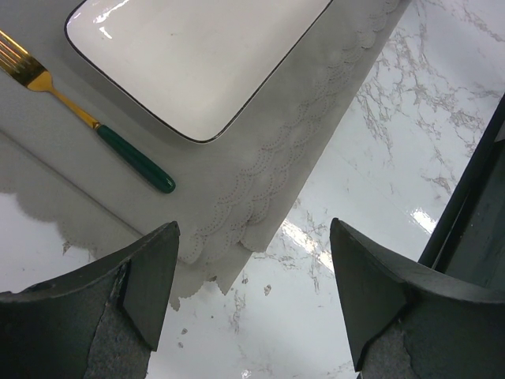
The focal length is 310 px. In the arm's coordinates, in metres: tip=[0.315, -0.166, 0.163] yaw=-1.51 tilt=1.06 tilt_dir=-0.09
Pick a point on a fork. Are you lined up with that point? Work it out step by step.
Fork: at (18, 62)
Going straight down, the gripper lands at: (215, 234)
Offset right in the image ~ -0.167 m
Offset up in the image ~ 0.140 m
Image right, in the arm's axes = (cos(yaw), sin(yaw)) = (cos(-1.51), sin(-1.51)) = (0.061, -0.998)
Image up, in the arm's axes = (-sin(yaw), cos(yaw)) = (0.998, 0.061)
Move = offset right * image right + offset up * image up = -0.167 * (0.061, -0.998) + 0.140 * (0.998, 0.061) = (0.130, 0.175) m
New position = tip + move = (0.315, -0.166) + (0.130, 0.175) = (0.445, 0.009) m
Distance to move = sqrt(0.130**2 + 0.175**2) = 0.218 m
Lined up (within 0.02 m)? 0.218 >= 0.02, so no
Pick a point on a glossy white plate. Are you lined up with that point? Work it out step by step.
Glossy white plate: at (192, 59)
Going straight down, the gripper lands at: (215, 234)
Offset right in the image ~ -0.026 m
Offset up in the image ~ 0.165 m
Image right, in the arm's axes = (cos(yaw), sin(yaw)) = (cos(-1.51), sin(-1.51)) = (0.061, -0.998)
Image up, in the arm's axes = (-sin(yaw), cos(yaw)) = (0.998, 0.061)
Move = offset right * image right + offset up * image up = -0.026 * (0.061, -0.998) + 0.165 * (0.998, 0.061) = (0.163, 0.036) m
New position = tip + move = (0.315, -0.166) + (0.163, 0.036) = (0.478, -0.130) m
Distance to move = sqrt(0.163**2 + 0.036**2) = 0.167 m
Lined up (within 0.02 m)? 0.167 >= 0.02, so no
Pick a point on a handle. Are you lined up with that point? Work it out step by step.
Handle: at (155, 175)
Going straight down, the gripper lands at: (215, 234)
Offset right in the image ~ -0.055 m
Offset up in the image ~ 0.051 m
Image right, in the arm's axes = (cos(yaw), sin(yaw)) = (cos(-1.51), sin(-1.51)) = (0.061, -0.998)
Image up, in the arm's axes = (-sin(yaw), cos(yaw)) = (0.998, 0.061)
Move = offset right * image right + offset up * image up = -0.055 * (0.061, -0.998) + 0.051 * (0.998, 0.061) = (0.048, 0.058) m
New position = tip + move = (0.315, -0.166) + (0.048, 0.058) = (0.363, -0.108) m
Distance to move = sqrt(0.048**2 + 0.058**2) = 0.075 m
Lined up (within 0.02 m)? 0.075 >= 0.02, so no
